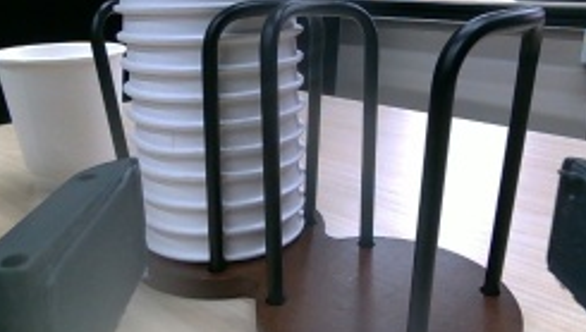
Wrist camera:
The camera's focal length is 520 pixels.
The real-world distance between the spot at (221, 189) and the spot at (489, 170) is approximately 25 cm.
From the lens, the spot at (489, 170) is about 39 cm away.
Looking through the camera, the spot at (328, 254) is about 25 cm away.
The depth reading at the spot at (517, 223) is 31 cm.
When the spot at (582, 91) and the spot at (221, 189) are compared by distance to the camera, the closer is the spot at (221, 189).
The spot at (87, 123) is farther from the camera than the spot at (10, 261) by 28 cm.
